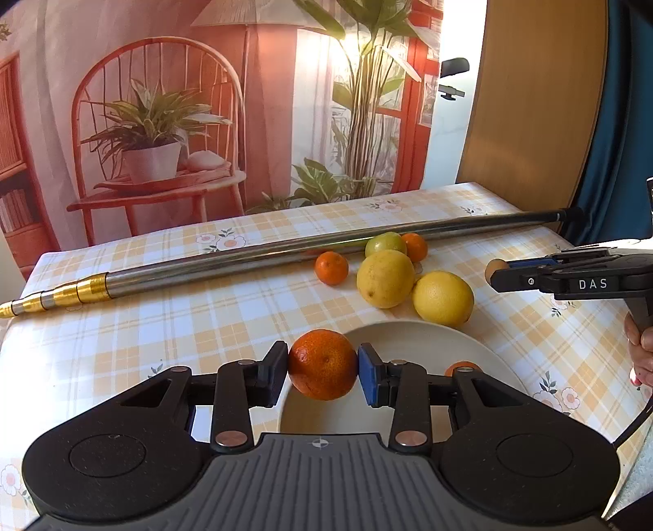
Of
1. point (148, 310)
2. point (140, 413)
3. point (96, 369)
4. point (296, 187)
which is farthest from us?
point (296, 187)

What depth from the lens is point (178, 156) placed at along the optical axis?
59.5 cm

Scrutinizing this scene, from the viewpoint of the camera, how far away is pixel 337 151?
2.339 ft

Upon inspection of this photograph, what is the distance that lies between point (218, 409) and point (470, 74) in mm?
1111

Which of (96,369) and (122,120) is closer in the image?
(96,369)

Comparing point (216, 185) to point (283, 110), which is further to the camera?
point (216, 185)

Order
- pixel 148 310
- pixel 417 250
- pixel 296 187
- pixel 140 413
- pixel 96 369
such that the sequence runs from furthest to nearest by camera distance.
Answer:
1. pixel 296 187
2. pixel 417 250
3. pixel 148 310
4. pixel 96 369
5. pixel 140 413

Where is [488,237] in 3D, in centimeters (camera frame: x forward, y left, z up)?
(43.3, -26.7, 6.1)

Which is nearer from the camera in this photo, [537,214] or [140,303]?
[140,303]

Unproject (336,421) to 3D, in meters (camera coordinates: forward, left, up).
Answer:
(0.202, -0.011, -0.104)

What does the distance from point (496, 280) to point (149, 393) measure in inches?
9.42

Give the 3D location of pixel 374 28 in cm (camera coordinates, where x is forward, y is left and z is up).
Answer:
(52.4, -12.4, 57.0)

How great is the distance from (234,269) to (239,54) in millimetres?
491

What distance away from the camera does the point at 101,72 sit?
1.311 ft

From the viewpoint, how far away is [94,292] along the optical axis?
10.42 inches

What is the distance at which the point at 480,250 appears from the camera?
403 millimetres

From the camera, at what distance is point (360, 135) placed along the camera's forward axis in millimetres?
698

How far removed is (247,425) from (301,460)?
0.019 metres

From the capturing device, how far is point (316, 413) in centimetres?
20.2

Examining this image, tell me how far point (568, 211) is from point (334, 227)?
0.592 m

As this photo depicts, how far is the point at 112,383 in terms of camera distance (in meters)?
0.207

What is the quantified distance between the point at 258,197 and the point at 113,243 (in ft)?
1.357

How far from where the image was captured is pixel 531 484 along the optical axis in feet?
0.124
